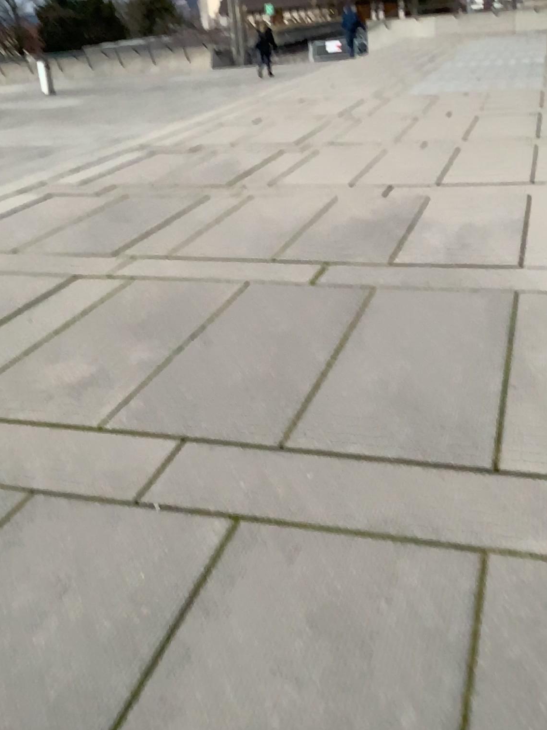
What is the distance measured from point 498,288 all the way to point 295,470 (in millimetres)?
1978

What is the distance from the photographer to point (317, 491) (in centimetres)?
254

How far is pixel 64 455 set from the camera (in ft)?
9.48

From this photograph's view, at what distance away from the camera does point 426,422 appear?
2.86m

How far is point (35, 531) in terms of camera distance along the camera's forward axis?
247cm

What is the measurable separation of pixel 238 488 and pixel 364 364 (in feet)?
3.36

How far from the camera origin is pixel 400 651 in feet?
6.19

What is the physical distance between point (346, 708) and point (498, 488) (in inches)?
38.3

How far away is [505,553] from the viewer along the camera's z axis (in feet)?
7.15

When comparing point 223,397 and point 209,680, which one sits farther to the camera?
point 223,397

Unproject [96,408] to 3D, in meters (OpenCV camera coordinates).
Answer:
(-0.73, 0.18, 3.20)

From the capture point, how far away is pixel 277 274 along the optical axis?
4.60 meters

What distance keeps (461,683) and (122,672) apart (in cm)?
81

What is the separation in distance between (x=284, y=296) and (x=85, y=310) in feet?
3.65

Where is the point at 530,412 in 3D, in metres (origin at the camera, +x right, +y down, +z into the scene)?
(0.96, 0.18, 2.86)

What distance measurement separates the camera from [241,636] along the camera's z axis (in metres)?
1.98

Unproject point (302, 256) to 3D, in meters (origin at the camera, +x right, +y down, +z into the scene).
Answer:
(0.19, -0.69, 4.85)

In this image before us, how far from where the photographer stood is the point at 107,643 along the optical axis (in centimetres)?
200

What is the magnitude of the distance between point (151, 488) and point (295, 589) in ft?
2.39
